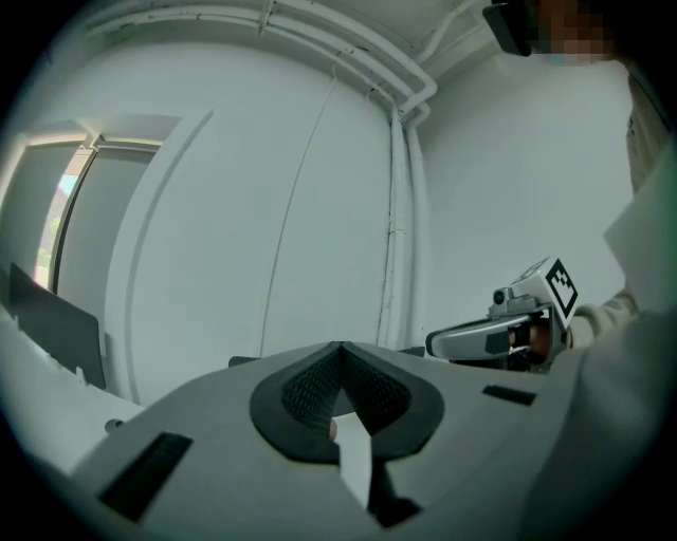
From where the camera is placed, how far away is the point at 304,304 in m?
0.588

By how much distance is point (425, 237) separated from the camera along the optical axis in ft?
3.014

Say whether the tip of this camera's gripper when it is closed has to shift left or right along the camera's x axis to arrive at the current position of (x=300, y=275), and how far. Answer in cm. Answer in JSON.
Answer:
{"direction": "left", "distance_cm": 15.5}

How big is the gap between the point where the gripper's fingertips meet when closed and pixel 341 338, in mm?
600

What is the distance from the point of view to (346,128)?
0.788 metres

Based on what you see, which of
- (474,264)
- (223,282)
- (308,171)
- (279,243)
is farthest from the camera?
(474,264)

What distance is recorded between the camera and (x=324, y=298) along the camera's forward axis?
2.083ft

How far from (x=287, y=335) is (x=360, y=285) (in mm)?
385

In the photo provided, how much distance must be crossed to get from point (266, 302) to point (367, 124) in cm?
130.0

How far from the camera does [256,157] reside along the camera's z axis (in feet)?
1.719

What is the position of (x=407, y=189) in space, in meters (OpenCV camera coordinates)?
(0.490, -0.570, 1.033)

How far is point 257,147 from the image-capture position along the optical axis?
0.525 m

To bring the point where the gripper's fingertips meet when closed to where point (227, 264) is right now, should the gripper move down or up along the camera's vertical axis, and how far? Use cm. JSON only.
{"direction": "up", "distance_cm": 6.5}

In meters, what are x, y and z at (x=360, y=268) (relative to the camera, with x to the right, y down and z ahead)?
(0.096, 0.003, 0.746)

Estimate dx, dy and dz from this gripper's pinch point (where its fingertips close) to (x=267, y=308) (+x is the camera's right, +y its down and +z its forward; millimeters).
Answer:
(-261, 85, 408)

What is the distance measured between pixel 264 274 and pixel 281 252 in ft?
0.332

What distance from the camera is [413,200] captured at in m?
1.004

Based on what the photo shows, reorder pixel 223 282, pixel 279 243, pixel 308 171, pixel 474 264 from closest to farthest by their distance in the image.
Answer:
1. pixel 223 282
2. pixel 279 243
3. pixel 308 171
4. pixel 474 264

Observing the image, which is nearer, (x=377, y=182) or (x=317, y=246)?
(x=317, y=246)

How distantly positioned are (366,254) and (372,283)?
151mm

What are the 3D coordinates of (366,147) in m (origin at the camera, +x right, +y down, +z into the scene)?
(0.169, -0.768, 0.860)

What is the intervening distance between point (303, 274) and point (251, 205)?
1.050ft

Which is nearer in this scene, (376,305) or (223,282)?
(223,282)

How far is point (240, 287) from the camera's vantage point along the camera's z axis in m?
0.478

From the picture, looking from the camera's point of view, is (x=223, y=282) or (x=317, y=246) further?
(x=317, y=246)

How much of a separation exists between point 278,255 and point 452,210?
1.061 m

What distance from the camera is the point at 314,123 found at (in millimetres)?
675
